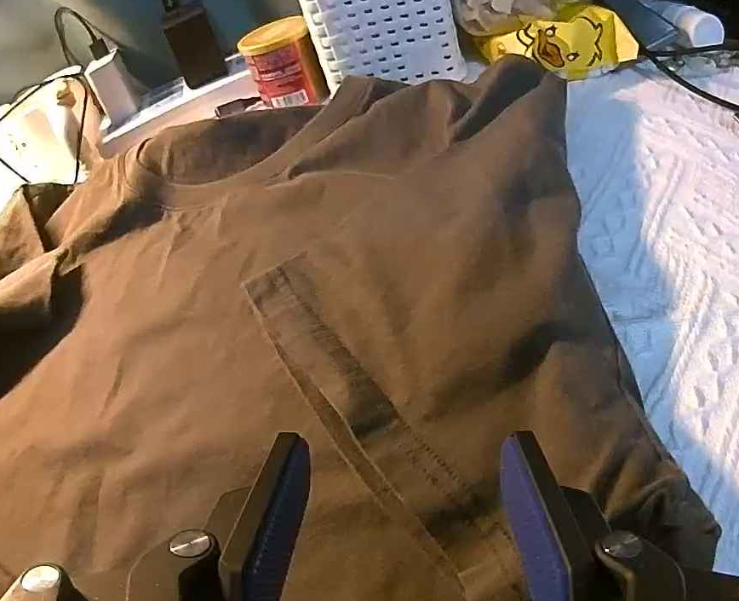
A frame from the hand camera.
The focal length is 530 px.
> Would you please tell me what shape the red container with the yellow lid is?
It is cylindrical.
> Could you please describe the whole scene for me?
A brown T-shirt is spread out over a white textured fabric, with one sleeve lying across its front. Behind it are a red container with a yellow lid, a white perforated basket, a yellow packet with a duck face, and some chargers and cables. Two gripper jaws are visible at the bottom of the view.
> Tell me how far it is between the olive-brown T-shirt seen at (259, 296) and point (604, 314). Tell me briefly.
approx 0.150 metres
> I want to know how far point (604, 314) is from the camera. Tell me briefly.
Maybe 0.175 metres.
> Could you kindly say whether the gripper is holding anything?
No, its jaws are open with nothing held between them.
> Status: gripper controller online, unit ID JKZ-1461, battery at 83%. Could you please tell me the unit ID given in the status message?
JKZ-1461
> which one closer to camera, point (100, 75) or the olive-brown T-shirt seen at (259, 296)? Tell me briefly.
The olive-brown T-shirt seen at (259, 296) sits closer.
